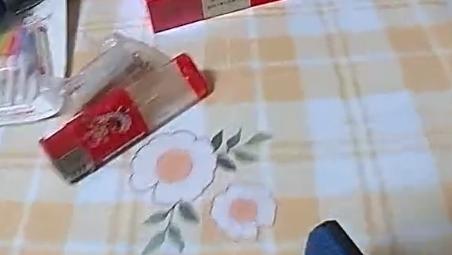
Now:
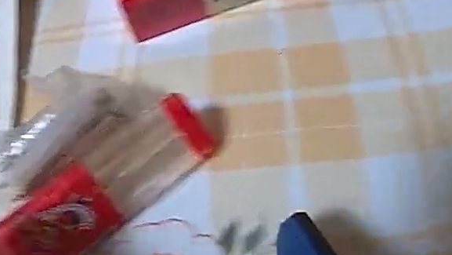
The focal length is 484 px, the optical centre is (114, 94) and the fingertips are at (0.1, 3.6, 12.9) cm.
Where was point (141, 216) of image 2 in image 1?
[159, 129]
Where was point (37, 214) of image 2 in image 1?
[95, 117]
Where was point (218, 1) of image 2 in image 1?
[211, 8]
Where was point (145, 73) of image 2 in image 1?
[161, 48]
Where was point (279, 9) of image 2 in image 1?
[252, 16]
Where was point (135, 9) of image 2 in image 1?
[155, 8]
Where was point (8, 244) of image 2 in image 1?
[75, 136]
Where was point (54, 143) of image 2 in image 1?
[105, 77]
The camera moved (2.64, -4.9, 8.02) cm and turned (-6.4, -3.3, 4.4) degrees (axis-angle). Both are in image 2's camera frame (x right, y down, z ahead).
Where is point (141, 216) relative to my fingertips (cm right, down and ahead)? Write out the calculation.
In image 1: (159, 129)
Lens distortion: small
With the camera's turn undone = (159, 129) rotated by (6.4, 3.3, -4.4) degrees = (188, 70)
Parallax in y = 70 - 216 = -146 px
Pixels from centre = 70 - 94 = -24 px
Depth = (focal length × move down - pixels from centre × move ahead) / parallax = (484 × (-4.9) - (-24) × 8.02) / (-146) = (-2371.6 - (-192.48)) / (-146) = -2179.12 / (-146) = 14.9 cm
Right of the camera = (x - centre x) × depth / focal length = (141 - 114) × 14.9 / 484 = 0.8 cm
Down from the camera = (y - centre y) × depth / focal length = (216 - 94) × 14.9 / 484 = 3.8 cm
From the fingertips = (right, down, depth) - fingertips = (0.8, 3.8, 14.9) - (0.1, 3.6, 12.9) = (0.7, 0.2, 2.0) cm
Would the fingertips close on that exact spot? no
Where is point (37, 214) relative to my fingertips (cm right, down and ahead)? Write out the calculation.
In image 1: (95, 117)
Lens distortion: small
With the camera's turn undone = (95, 117) rotated by (6.4, 3.3, -4.4) degrees = (123, 63)
Parallax in y = 63 - 214 = -151 px
Pixels from centre = 63 - 94 = -31 px
Depth = (focal length × move down - pixels from centre × move ahead) / parallax = (484 × (-4.9) - (-31) × 8.02) / (-151) = (-2371.6 - (-248.62)) / (-151) = -2122.98 / (-151) = 14.1 cm
Right of the camera = (x - centre x) × depth / focal length = (37 - 114) × 14.1 / 484 = -2.2 cm
Down from the camera = (y - centre y) × depth / focal length = (214 - 94) × 14.1 / 484 = 3.5 cm
From the fingertips = (right, down, depth) - fingertips = (-2.2, 3.5, 14.1) - (0.1, 3.6, 12.9) = (-2.3, -0.1, 1.2) cm
Would the fingertips close on that exact spot? maybe
